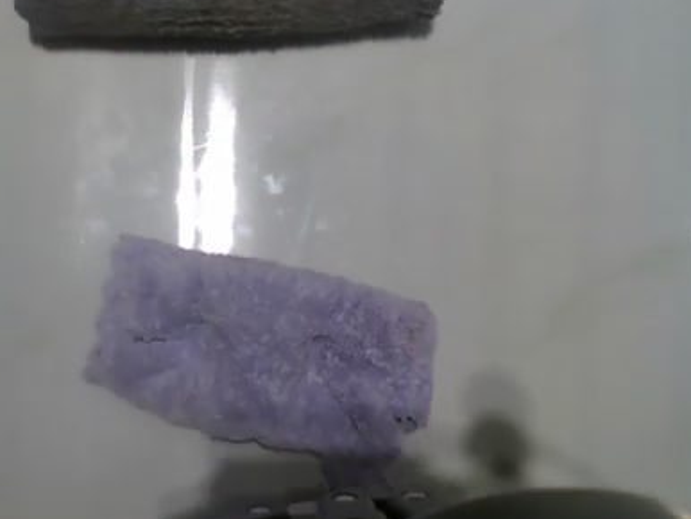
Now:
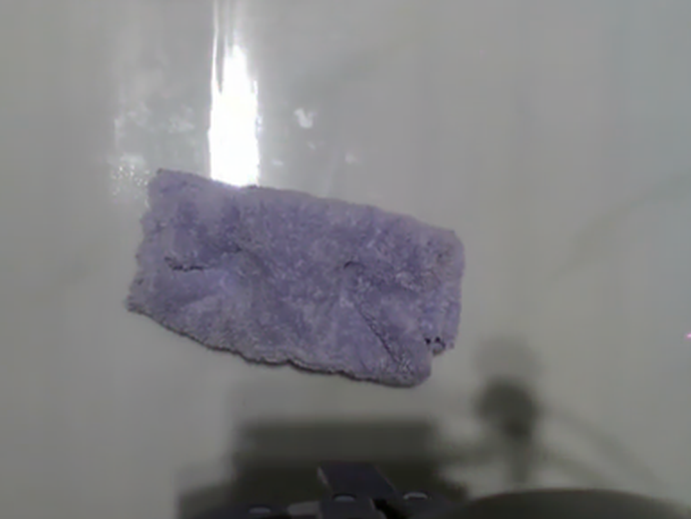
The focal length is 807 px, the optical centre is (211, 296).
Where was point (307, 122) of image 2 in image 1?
[276, 188]
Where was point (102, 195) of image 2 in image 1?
[63, 260]
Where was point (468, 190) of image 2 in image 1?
[441, 262]
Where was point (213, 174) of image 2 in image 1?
[179, 240]
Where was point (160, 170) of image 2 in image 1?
[122, 237]
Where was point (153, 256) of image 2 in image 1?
[113, 326]
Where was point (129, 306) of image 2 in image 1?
[87, 378]
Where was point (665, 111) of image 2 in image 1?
[641, 185]
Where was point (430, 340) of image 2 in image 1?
[401, 420]
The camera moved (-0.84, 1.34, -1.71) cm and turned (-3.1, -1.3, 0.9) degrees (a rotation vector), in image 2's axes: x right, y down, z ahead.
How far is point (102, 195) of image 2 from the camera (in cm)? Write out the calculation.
Match in image 1: (63, 260)
Lens distortion: small
With the camera's turn undone = (63, 260) rotated by (3.1, 1.3, -0.9) degrees = (80, 219)
Parallax in y = 219 − 195 = 24 px
Pixels from centre = 219 − 296 = -77 px
Depth = (focal length × move down − pixels from centre × move ahead) / parallax = (807 × 1.34 − (-77) × (-1.71)) / 24 = (1081.38 − 131.67) / 24 = 949.71 / 24 = 39.6 cm
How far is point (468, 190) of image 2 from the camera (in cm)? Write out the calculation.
Match in image 1: (441, 262)
Lens distortion: small
With the camera's turn undone = (441, 262) rotated by (3.1, 1.3, -0.9) degrees = (461, 214)
Parallax in y = 214 − 190 = 24 px
Pixels from centre = 214 − 296 = -82 px
Depth = (focal length × move down − pixels from centre × move ahead) / parallax = (807 × 1.34 − (-82) × (-1.71)) / 24 = (1081.38 − 140.22) / 24 = 941.16 / 24 = 39.2 cm
